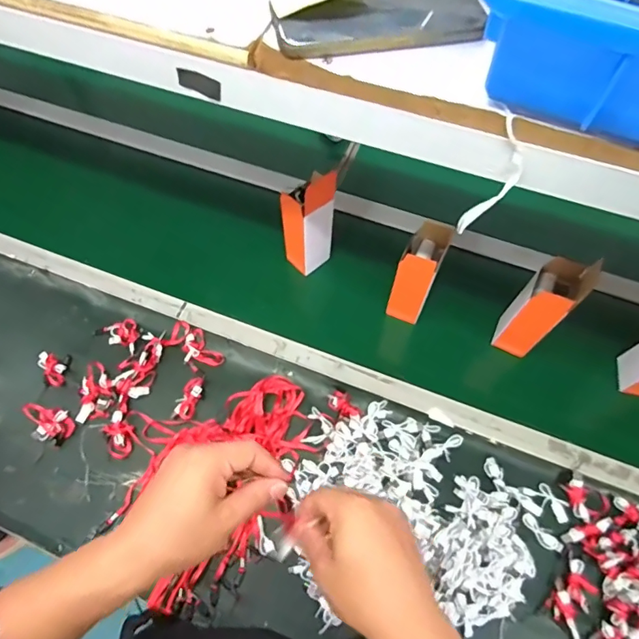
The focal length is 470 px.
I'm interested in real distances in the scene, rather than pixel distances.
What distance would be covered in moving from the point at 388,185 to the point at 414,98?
2.234ft

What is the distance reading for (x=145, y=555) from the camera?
338 millimetres

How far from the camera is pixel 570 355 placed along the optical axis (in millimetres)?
889

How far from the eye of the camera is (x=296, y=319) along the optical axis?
3.944ft

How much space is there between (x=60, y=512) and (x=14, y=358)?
299 millimetres

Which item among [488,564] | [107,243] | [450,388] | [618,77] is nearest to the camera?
[618,77]

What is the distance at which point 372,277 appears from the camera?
112.1 centimetres

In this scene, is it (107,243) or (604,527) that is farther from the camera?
(107,243)

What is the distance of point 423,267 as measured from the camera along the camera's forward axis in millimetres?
696

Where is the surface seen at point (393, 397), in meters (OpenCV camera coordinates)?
(0.123, 0.131, 0.792)

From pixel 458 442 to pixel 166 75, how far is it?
64.6 cm

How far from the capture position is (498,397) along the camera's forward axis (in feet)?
3.285

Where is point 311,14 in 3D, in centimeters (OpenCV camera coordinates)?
(-0.6, -23.4, 36.1)

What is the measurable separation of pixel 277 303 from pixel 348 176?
368 mm

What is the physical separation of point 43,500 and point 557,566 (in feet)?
2.558

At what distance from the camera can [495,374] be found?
3.185 feet

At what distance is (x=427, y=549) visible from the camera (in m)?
0.632

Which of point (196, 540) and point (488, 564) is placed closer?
point (196, 540)

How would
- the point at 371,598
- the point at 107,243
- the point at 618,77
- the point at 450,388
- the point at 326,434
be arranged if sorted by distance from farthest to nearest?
the point at 107,243 → the point at 450,388 → the point at 326,434 → the point at 371,598 → the point at 618,77

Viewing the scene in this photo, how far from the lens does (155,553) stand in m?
0.338

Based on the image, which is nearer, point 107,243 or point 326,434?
point 326,434

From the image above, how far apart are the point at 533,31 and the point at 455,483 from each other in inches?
24.96

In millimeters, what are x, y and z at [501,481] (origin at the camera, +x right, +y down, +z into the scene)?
(281, 250, 733)
